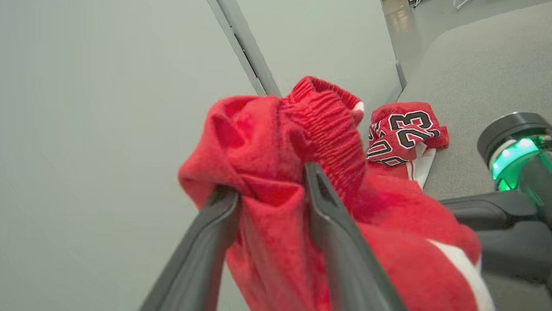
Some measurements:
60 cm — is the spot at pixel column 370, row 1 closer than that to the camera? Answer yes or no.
No
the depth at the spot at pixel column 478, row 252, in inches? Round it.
The depth is 4 in.
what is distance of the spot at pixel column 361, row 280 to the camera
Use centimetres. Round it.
It's 6 cm away.
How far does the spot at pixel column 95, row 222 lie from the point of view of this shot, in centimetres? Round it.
42 cm, roughly.
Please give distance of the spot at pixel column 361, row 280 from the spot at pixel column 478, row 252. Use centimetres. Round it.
I get 7 cm.
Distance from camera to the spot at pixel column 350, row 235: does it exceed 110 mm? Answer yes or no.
No
